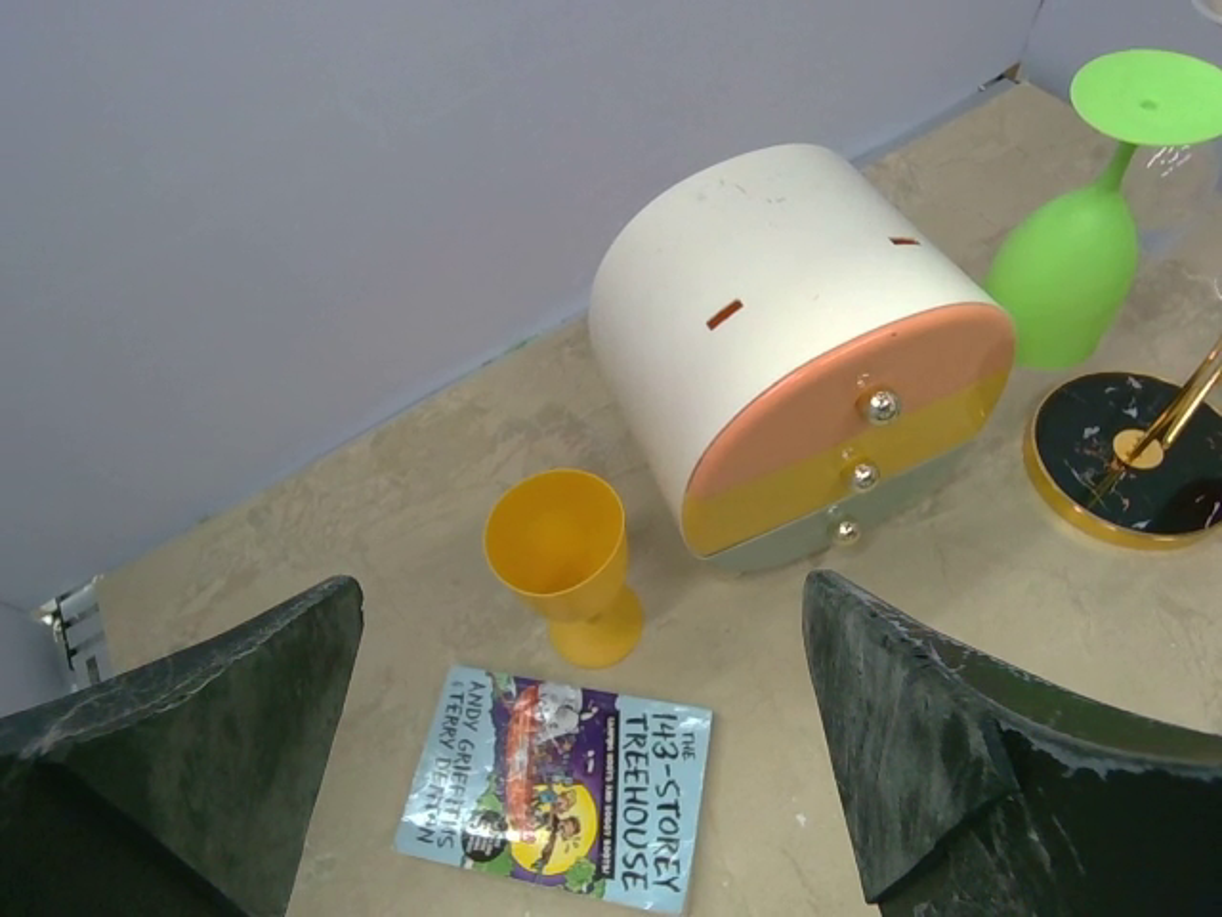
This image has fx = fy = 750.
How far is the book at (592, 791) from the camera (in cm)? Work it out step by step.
Actual span ≈ 19.5 cm
Edges: (422, 758), (698, 813)
Span in pixels = sqrt((698 - 422)^2 + (813 - 758)^2) = 281 px
Distance = focal length * actual span / span in pixels = 750 * 19.5 / 281 = 52.0 cm
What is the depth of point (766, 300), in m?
0.40
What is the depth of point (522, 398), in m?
0.70
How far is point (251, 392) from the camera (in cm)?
62.1
